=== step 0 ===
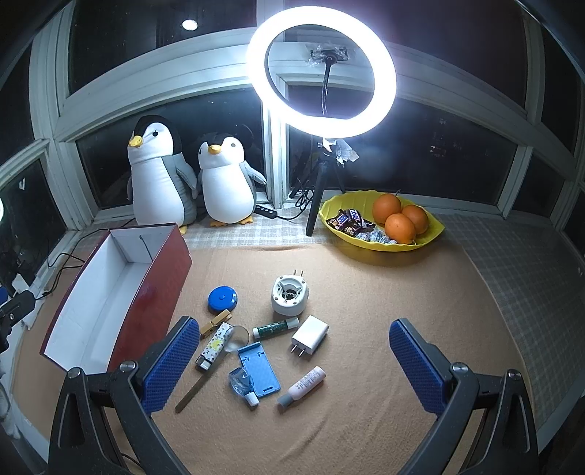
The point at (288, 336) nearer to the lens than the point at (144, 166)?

yes

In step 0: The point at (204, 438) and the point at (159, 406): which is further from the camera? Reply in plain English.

It's the point at (204, 438).

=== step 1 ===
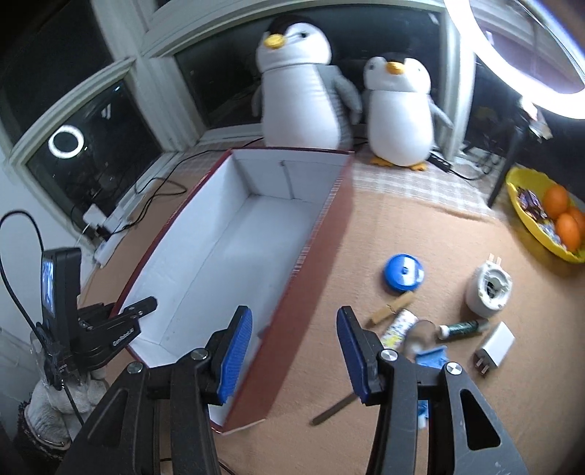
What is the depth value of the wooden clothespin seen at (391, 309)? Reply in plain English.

Close to 23.0 centimeters.

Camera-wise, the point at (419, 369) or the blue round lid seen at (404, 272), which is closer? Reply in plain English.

That would be the point at (419, 369).

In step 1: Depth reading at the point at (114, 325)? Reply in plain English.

Around 16.2 centimeters.

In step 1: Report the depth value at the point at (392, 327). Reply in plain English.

It's roughly 22.0 centimeters from the lens.

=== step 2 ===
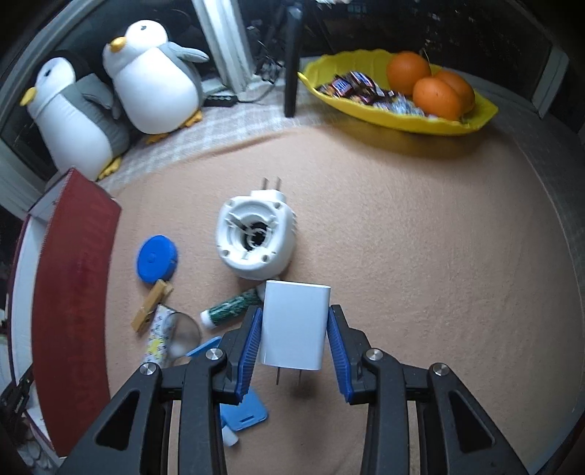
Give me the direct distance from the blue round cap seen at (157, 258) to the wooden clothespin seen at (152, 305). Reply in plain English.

I'd say 4.6 centimeters.

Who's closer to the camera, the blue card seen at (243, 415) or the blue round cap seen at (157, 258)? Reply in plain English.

Should be the blue card.

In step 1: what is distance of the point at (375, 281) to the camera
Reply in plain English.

Its depth is about 26.5 centimeters.

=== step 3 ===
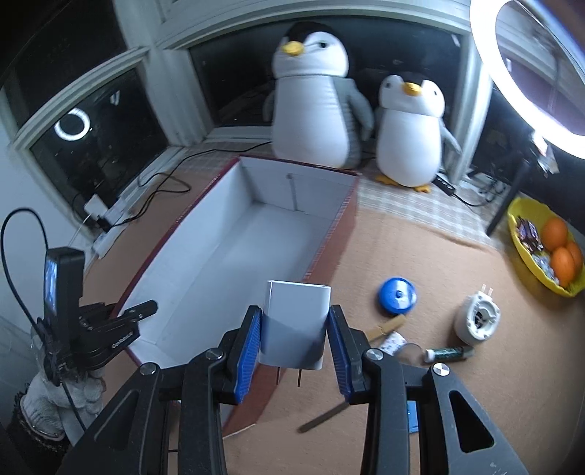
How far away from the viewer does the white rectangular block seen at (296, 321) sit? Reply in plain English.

Roughly 11.1 centimeters.

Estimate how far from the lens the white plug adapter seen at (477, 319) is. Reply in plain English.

That's 19.7 centimeters.

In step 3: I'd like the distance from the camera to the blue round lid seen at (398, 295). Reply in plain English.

25.9 centimeters from the camera.

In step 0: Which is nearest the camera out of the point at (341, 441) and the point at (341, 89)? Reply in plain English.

The nearer one is the point at (341, 441).

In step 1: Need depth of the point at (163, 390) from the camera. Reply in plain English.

Approximately 6.0 centimeters.

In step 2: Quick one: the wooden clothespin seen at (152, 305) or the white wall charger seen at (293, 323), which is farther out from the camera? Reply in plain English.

I think the wooden clothespin.

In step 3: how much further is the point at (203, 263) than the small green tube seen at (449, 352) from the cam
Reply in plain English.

About 13.0 centimeters further away.

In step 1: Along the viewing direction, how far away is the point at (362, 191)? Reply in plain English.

Roughly 34.9 centimeters.

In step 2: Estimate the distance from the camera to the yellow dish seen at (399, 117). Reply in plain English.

It's about 17.5 centimeters away.

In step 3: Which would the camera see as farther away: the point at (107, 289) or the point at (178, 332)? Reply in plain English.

It's the point at (107, 289).

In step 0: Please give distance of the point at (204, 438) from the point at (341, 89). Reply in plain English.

Roughly 69.4 centimeters in a straight line.

